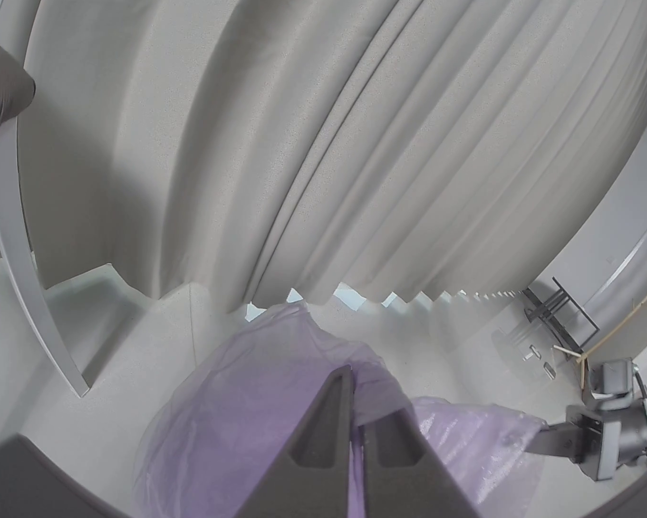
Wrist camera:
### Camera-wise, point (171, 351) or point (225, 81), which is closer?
Point (225, 81).

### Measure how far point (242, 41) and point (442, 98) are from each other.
35.6 cm.

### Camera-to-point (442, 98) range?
37.3 cm.

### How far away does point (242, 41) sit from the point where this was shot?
24.0 cm.

